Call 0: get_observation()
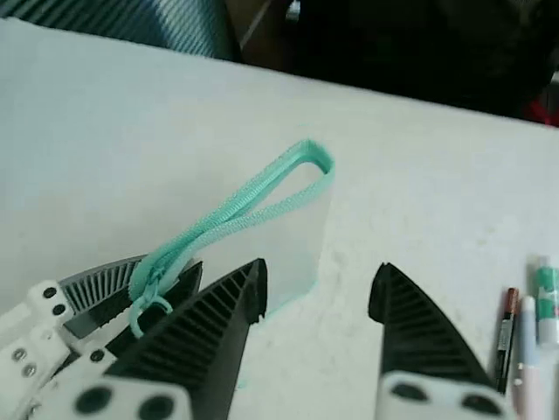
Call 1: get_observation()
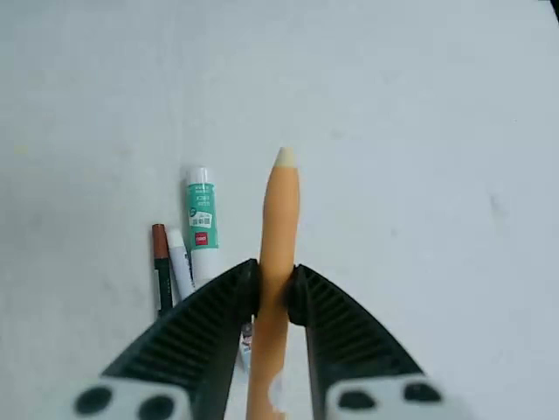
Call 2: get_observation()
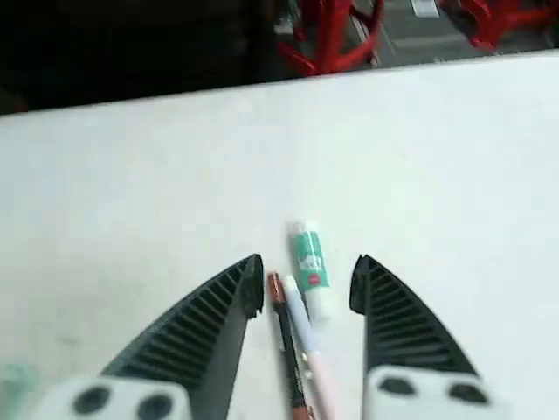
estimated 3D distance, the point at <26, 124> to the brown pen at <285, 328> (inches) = 12.7
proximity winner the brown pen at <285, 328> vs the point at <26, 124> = brown pen at <285, 328>
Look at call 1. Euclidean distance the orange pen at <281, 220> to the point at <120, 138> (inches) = 8.1
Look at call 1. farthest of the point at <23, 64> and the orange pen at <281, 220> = point at <23, 64>
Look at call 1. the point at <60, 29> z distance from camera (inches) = 11.4
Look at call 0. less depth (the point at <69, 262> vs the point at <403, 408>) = point at <403, 408>
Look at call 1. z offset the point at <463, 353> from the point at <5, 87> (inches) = 1.8
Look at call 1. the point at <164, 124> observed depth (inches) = 11.7
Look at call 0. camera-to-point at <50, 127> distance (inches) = 19.4
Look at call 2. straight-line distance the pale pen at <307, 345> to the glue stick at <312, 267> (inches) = 2.6
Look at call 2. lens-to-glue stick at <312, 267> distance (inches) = 13.9
